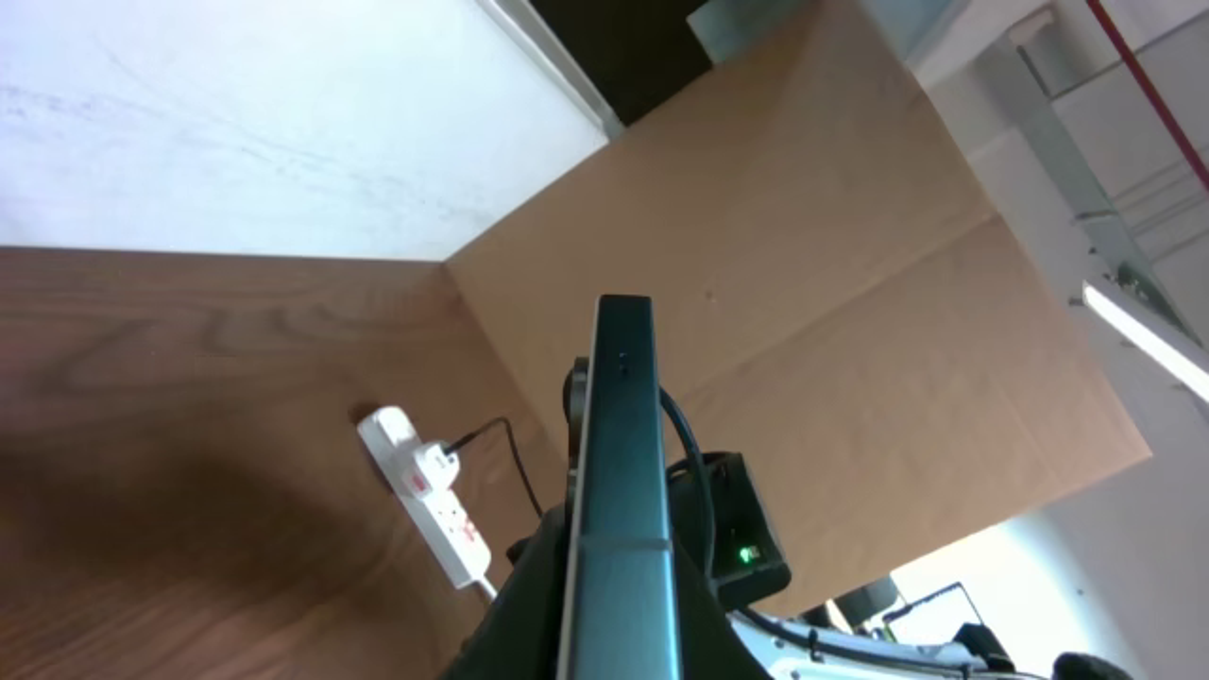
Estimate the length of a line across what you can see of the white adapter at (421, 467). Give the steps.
Actual size ≈ 20.5 cm
Edge pixels: (383, 408), (486, 569)
Size in the image = √((486 - 383)² + (569 - 408)²) = 191 px
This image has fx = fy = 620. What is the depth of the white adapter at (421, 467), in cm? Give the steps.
Distance = focal length × actual size / size in the image = 620 × 20.5 / 191 = 66.5 cm
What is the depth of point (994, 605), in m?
3.461
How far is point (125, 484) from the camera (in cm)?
40.7
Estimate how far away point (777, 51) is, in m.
0.895
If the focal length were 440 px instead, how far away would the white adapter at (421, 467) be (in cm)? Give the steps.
Distance = focal length × actual size / size in the image = 440 × 20.5 / 191 = 47.2 cm
